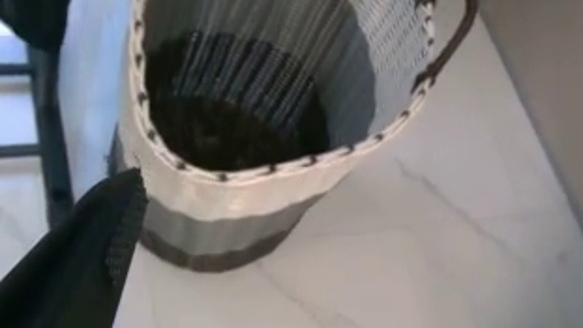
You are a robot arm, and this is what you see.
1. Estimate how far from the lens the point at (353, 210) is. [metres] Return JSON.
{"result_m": 1.145}
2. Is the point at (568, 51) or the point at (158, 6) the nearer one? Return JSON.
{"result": "point at (158, 6)"}
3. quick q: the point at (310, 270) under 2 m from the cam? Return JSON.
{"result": true}
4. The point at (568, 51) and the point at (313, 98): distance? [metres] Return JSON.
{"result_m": 0.739}
